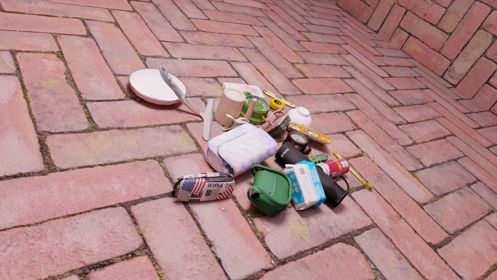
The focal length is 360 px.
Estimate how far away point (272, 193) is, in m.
0.929
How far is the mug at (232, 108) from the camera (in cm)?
120.5
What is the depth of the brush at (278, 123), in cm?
127.3
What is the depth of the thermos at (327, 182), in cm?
110.2
